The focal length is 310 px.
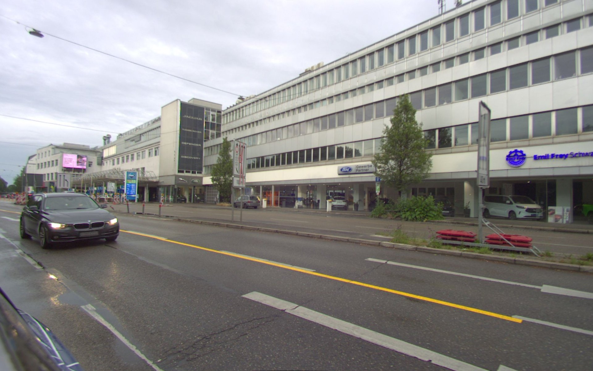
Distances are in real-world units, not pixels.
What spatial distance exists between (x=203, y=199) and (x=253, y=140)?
704 inches

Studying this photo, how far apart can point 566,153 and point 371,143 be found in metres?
17.4

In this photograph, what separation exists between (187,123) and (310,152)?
30.6 metres

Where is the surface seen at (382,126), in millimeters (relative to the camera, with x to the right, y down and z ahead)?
(8579, -5322, 29311)

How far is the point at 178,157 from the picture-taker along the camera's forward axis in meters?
57.9

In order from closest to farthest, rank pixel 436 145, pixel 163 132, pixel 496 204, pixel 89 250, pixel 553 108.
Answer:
pixel 89 250, pixel 553 108, pixel 496 204, pixel 436 145, pixel 163 132

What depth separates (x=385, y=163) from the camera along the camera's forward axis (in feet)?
78.5

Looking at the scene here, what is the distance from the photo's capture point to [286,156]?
4081 centimetres

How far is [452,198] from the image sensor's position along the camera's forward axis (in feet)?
107

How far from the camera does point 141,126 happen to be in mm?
73569

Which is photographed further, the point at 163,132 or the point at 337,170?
the point at 163,132

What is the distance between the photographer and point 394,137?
24197 millimetres

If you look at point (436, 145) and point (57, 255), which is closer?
point (57, 255)

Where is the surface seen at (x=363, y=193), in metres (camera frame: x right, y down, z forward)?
(8.44, 0.99, 36.24)

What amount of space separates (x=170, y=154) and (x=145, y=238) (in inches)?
2102

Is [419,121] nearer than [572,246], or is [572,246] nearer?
[572,246]

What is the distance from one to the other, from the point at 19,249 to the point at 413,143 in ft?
74.7

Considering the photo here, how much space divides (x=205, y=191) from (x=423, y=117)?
4503cm

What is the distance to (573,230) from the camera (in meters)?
15.9

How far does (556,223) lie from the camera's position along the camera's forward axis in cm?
1940

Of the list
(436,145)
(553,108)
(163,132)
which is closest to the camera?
(553,108)

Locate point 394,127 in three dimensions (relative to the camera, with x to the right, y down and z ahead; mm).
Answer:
(8066, -4359, 24258)

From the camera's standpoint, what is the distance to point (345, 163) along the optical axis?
3267 centimetres
